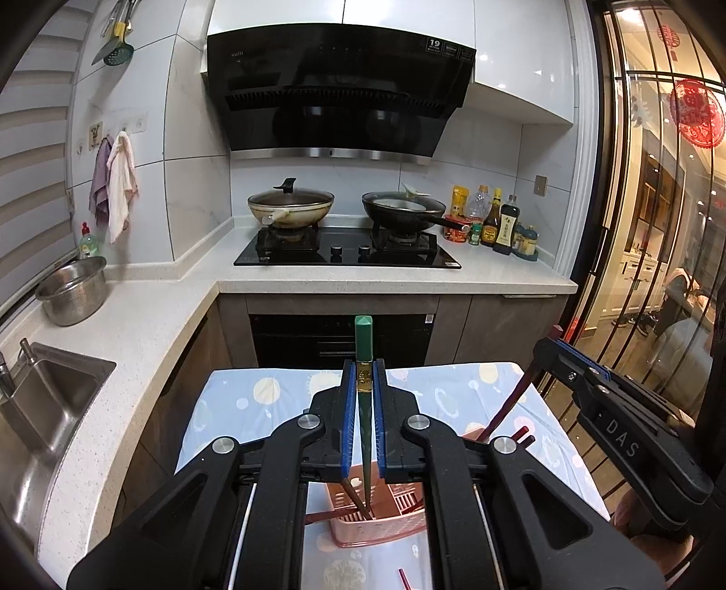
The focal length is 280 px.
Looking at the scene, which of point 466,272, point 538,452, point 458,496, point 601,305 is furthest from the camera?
point 601,305

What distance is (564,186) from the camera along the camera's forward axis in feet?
3.023

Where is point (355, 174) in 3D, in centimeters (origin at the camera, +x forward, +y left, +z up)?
(119.1, 4.0, 54.9)

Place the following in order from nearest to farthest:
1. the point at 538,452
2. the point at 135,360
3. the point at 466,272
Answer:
1. the point at 538,452
2. the point at 135,360
3. the point at 466,272

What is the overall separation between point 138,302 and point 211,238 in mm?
442

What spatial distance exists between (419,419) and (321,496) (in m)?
0.341

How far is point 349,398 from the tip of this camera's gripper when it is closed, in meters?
0.038

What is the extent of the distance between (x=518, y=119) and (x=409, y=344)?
4.023 feet

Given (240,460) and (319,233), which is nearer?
(240,460)

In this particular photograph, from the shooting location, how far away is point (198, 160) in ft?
2.502

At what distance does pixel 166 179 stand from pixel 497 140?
4.761 feet

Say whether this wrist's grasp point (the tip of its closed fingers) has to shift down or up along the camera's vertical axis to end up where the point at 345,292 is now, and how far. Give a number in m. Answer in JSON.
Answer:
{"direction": "up", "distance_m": 0.042}

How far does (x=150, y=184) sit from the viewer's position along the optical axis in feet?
1.869

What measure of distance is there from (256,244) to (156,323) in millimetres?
529

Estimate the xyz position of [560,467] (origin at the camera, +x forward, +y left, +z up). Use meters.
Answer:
(0.331, -0.348, -0.306)

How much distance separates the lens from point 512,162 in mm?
1229

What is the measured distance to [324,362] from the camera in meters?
0.935

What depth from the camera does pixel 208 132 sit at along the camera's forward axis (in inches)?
31.30

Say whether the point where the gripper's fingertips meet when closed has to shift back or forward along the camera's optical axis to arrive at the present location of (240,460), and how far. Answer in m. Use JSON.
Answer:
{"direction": "back", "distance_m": 0.067}

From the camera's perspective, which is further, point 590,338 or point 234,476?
point 590,338

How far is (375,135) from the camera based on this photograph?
1.027m

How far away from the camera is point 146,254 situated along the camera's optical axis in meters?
0.661

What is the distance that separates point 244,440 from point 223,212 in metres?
1.018

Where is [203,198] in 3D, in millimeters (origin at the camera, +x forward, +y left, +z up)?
(866, 589, 356)

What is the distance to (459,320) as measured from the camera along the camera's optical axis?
0.917 m

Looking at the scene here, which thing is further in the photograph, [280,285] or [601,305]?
[601,305]

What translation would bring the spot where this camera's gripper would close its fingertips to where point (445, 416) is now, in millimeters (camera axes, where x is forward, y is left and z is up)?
(325, -148, -185)
